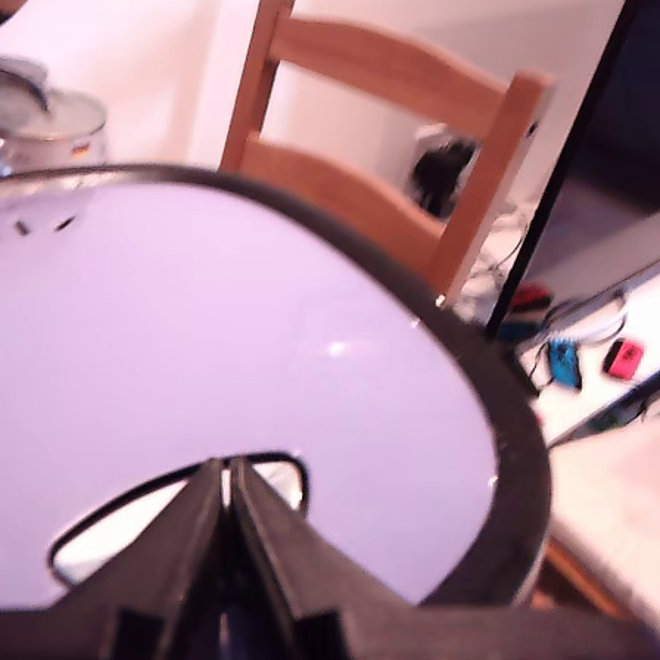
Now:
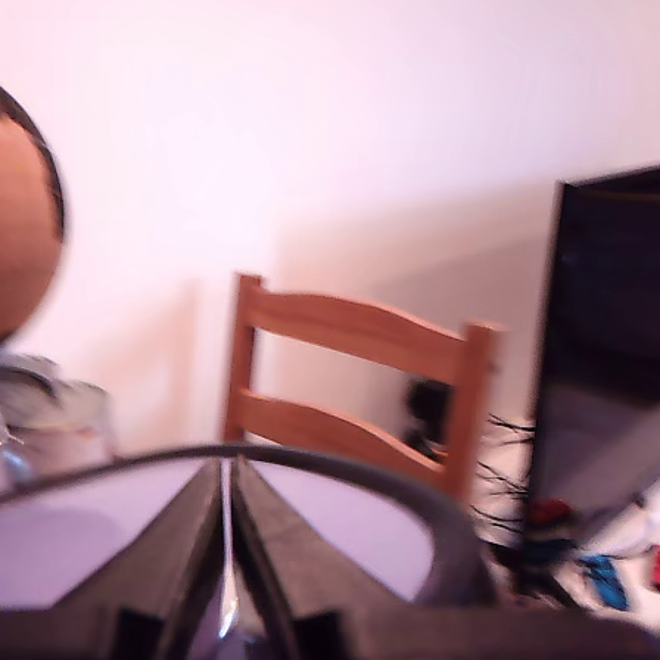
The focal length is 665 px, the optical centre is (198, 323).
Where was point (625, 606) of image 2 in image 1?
[578, 388]
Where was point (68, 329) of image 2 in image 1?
[66, 31]
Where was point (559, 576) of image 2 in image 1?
[523, 357]
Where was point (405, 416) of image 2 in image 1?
[412, 184]
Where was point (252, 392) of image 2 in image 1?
[261, 135]
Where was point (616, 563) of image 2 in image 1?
[580, 350]
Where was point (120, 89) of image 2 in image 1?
out of view
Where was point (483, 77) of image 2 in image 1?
out of view
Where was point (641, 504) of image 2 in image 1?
[620, 299]
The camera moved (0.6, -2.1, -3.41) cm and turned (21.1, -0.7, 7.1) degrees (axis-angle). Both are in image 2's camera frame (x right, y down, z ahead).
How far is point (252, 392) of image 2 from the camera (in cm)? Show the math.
Same point in image 1: (261, 135)
Lens distortion: small
Corrected for the turn = (261, 135) rotated by (-21.1, 0.7, -7.1) degrees = (259, 378)
Shift in y = 378 − 392 = -14 px
Pixels from centre = 378 − 323 = 55 px
Depth = (focal length × move down − pixels from centre × move ahead) ÷ shift = (665 × (-2.1) − 55 × (-3.41)) ÷ (-14) = (-1396.5 − (-187.55)) ÷ (-14) = -1208.95 ÷ (-14) = 86.4 cm
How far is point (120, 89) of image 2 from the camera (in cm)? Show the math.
Same point in image 1: out of view, so can't triangulate
Depth ≈ 73.7 cm
